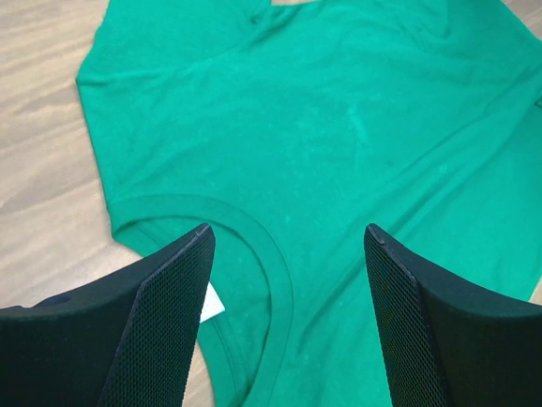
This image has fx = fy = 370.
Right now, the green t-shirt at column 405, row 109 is 32.2cm from the gripper tips.
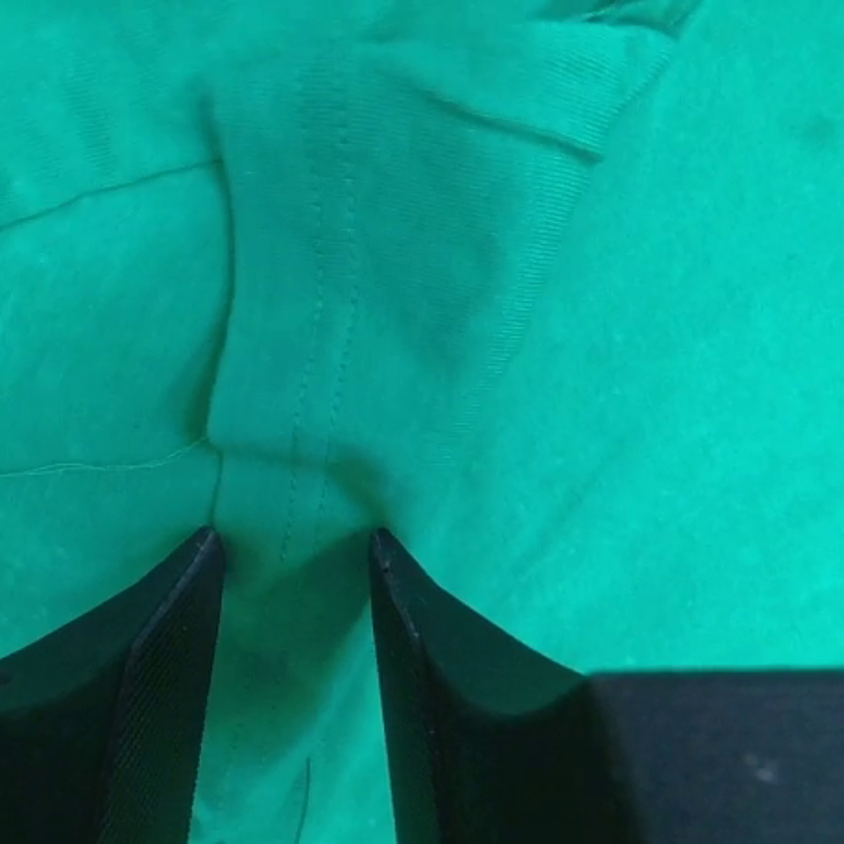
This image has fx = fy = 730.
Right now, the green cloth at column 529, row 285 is 7.1cm from the gripper tips.
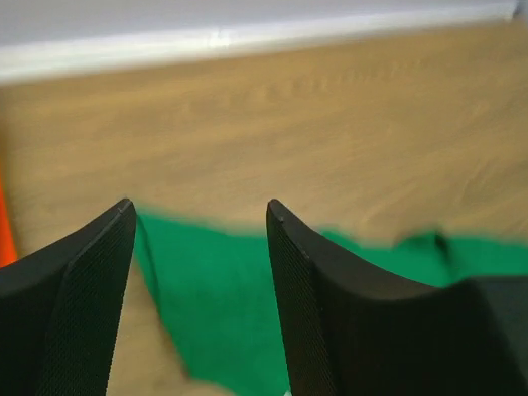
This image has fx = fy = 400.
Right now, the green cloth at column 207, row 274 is 21.4cm from the gripper tips.
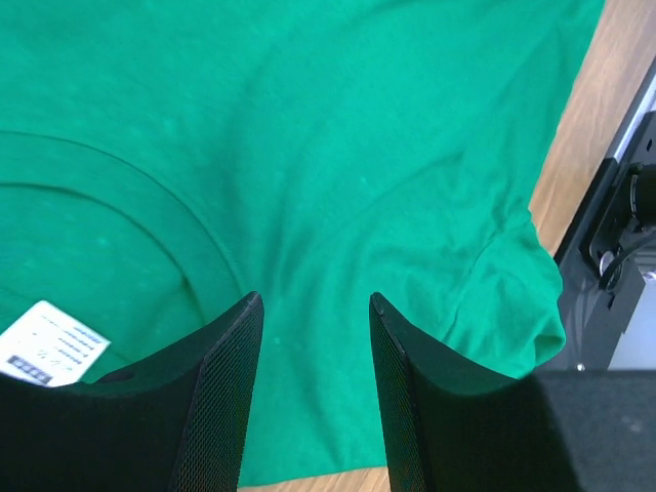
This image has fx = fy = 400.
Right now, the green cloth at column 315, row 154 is 9.8cm from the gripper tips.
